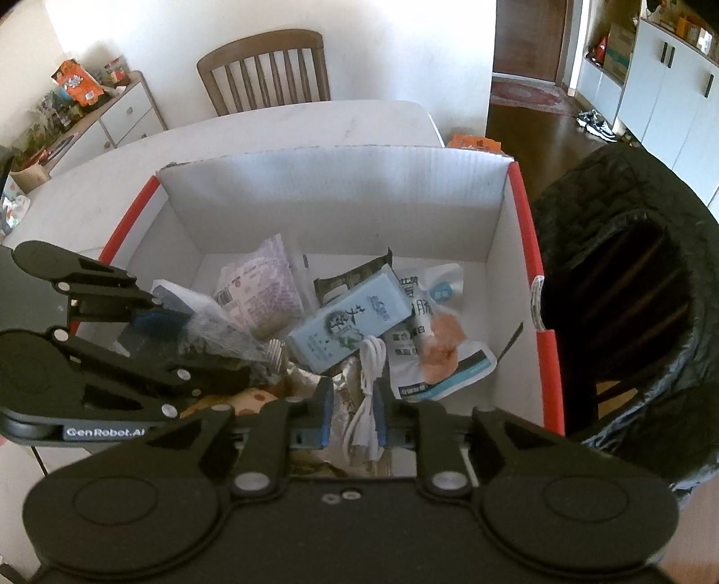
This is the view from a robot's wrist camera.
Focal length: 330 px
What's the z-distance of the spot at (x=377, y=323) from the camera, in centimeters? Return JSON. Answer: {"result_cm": 19.7}
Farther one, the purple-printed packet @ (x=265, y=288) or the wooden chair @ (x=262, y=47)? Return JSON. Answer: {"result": "wooden chair"}
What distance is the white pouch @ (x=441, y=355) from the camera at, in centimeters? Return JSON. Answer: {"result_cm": 22.0}
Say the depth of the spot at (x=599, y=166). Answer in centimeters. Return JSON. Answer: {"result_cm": 37.3}
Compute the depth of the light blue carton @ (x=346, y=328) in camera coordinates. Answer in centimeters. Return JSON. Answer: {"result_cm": 19.8}
